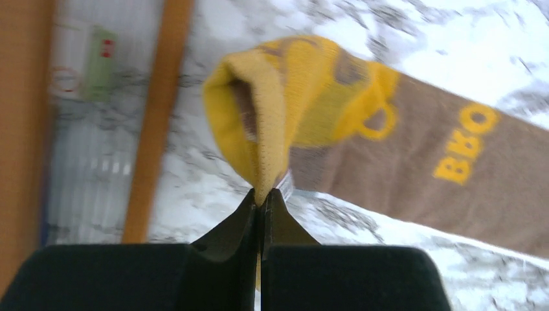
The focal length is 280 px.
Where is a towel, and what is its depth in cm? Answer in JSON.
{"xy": [323, 119], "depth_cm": 23.8}
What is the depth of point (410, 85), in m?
0.252
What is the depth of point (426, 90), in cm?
25.4
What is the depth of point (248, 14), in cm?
23.2
